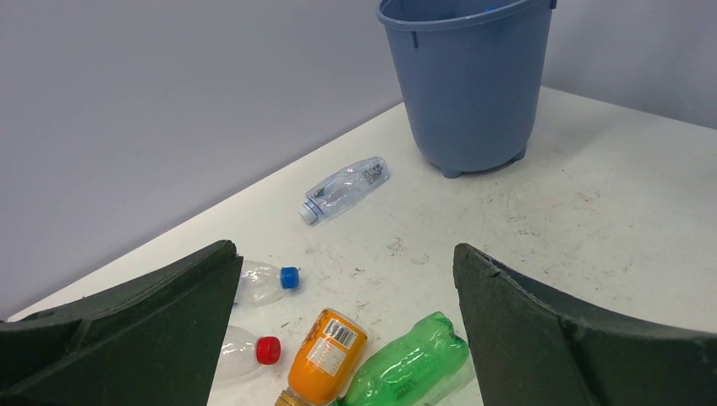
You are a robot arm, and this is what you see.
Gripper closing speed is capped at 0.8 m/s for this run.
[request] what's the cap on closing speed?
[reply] 0.8 m/s
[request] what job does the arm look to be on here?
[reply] Probably picking up bottles for the bin
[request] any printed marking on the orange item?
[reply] Yes, it has a barcode on a white patch.
[request] does the green bottle at x=407, y=364 sit further than 20 centimetres away from the lens
Return a boolean.
[reply] True
[request] What depth would a depth sensor at the camera report for the point at x=325, y=356? Roughly is fine. Spell it out.
[reply] Thirty-eight centimetres.
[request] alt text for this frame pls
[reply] Several plastic bottles lie on a scuffed white surface between dark gripper fingers, with a blue bin behind them.
[request] i need the depth for point x=677, y=314
Roughly is fine. Spell it out.
[reply] Thirty-nine centimetres.
